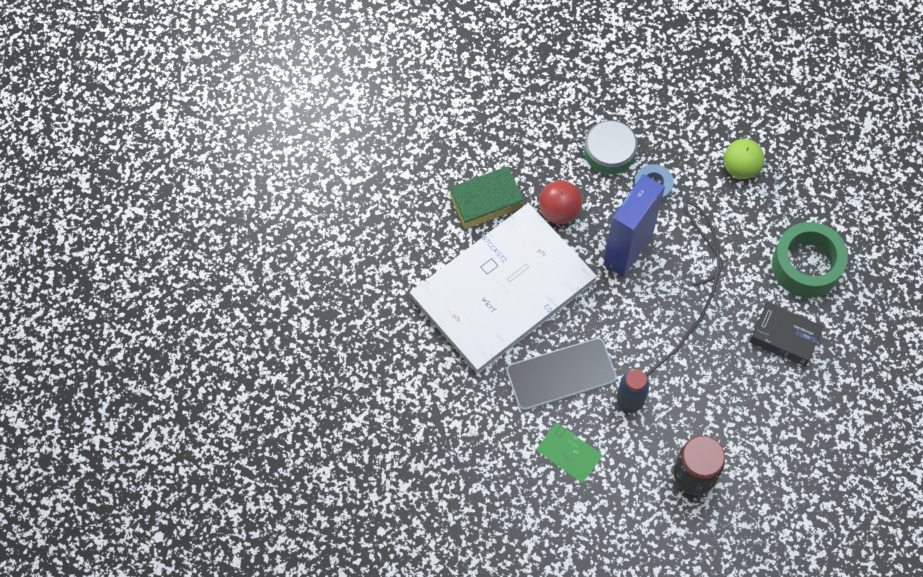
How far into the scene is the jar seen at (699, 465), counting from the camera?
The z-distance from the camera to the jar seen at (699, 465) is 2.08 metres.
depth from camera for the can seen at (610, 147)
Relative to the camera, the can seen at (610, 147) sits at a depth of 2.35 metres.
Straight-line distance, the card seen at (569, 452) to the book seen at (502, 288)?
The real-world distance between the card seen at (569, 452) and the book seen at (502, 288) is approximately 0.28 metres.
Give me the direct distance from the spot at pixel (339, 418) to the jar seen at (699, 465).
Measured point to point, the spot at pixel (339, 418) and the jar seen at (699, 465) are 0.54 metres apart.
Quick one: depth of the spot at pixel (356, 473)?
Relative to the camera, the spot at pixel (356, 473) sits at a depth of 2.18 metres.
What is the depth value of the card seen at (569, 452)?
Looking through the camera, the card seen at (569, 452) is about 2.19 metres away.
3 metres: is the spot at pixel (508, 299) farther than that from the camera? Answer yes or no.
No.
Distance of the spot at pixel (585, 391) relative to the can seen at (610, 147)?
The vector from the can seen at (610, 147) to the spot at pixel (585, 391) has a length of 0.41 metres.
